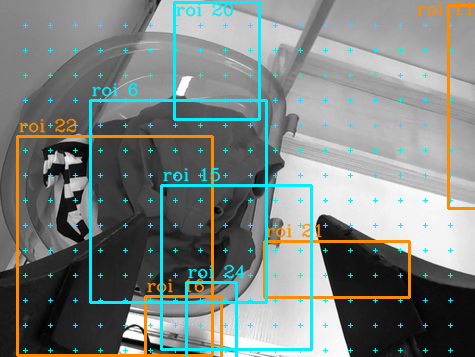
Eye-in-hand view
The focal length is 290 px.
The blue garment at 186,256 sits 25 cm from the gripper's fingertips.
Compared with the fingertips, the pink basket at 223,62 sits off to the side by 3 cm left.
